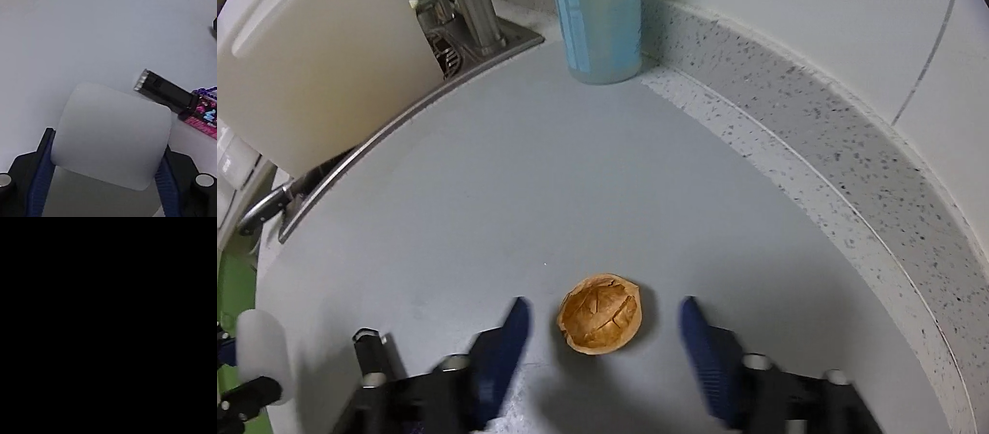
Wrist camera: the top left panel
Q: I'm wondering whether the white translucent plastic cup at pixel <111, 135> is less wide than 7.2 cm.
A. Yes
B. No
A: A. Yes
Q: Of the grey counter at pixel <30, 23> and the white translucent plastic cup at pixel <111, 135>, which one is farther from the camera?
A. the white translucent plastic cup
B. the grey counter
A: B. the grey counter
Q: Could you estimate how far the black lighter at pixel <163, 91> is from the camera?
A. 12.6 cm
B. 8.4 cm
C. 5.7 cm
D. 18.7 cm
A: D. 18.7 cm
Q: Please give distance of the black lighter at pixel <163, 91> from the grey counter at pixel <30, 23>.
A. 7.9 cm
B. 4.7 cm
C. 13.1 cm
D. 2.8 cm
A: C. 13.1 cm
